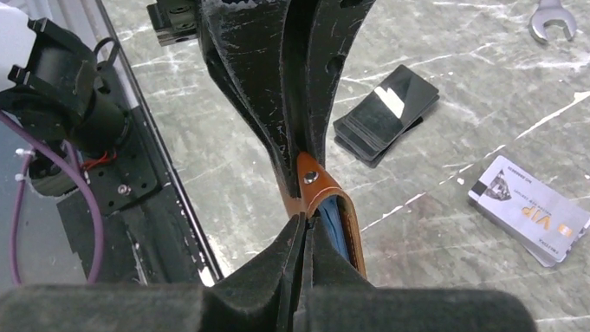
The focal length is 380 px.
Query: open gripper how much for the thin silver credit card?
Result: ~5.9 centimetres
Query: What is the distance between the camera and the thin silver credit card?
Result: ~34.7 centimetres
